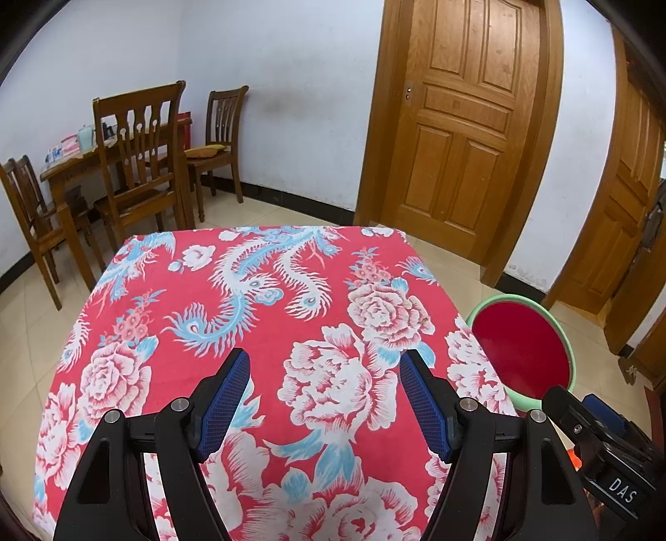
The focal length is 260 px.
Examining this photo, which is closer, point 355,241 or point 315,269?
point 315,269

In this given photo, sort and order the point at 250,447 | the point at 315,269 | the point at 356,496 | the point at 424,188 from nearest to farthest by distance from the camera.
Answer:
the point at 356,496 → the point at 250,447 → the point at 315,269 → the point at 424,188

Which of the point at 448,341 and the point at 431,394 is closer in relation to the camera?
the point at 431,394

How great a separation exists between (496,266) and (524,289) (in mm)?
248

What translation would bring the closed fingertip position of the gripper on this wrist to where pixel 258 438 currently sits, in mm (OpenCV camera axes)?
(-61, 100, 61)

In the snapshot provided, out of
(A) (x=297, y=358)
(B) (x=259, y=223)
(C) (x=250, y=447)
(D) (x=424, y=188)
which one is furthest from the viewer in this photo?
(B) (x=259, y=223)

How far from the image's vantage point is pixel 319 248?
1.417 feet

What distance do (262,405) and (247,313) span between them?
0.123 metres

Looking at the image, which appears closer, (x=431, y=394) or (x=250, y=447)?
(x=431, y=394)

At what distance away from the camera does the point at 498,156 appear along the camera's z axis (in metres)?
1.100

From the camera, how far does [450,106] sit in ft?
3.563

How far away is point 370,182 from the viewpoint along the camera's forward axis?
1412mm

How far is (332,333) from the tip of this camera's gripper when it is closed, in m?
0.166

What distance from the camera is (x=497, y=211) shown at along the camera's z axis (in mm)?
1273

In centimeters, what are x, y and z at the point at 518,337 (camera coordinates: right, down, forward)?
(40.5, 11.1, 42.8)

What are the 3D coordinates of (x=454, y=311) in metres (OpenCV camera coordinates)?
(0.186, 0.039, 0.343)

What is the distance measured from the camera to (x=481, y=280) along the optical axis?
1374mm

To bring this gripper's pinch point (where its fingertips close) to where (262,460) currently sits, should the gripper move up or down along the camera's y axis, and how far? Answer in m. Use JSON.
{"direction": "down", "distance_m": 0.114}

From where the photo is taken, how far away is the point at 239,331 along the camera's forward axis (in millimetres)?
282

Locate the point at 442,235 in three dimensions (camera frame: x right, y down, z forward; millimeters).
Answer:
(759, -329, 1554)

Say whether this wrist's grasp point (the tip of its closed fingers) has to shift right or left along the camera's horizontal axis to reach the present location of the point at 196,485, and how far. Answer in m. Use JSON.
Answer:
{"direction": "left", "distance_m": 0.031}

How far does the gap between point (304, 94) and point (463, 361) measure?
64.66 inches

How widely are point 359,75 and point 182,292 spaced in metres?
1.434

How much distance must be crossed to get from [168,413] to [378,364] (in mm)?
232

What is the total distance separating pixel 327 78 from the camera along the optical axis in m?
1.147

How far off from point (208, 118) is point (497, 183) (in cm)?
208.1

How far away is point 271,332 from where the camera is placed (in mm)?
287
